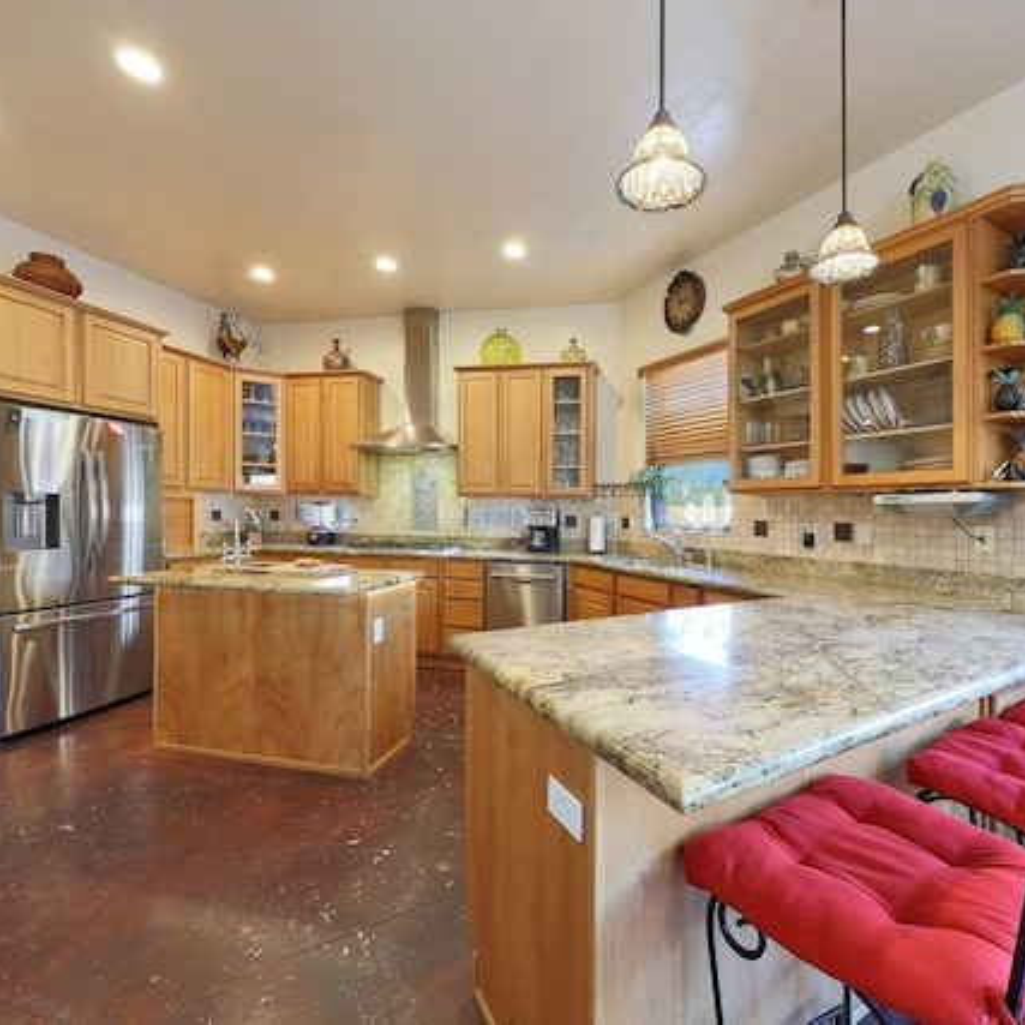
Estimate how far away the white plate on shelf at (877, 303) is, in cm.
244.7
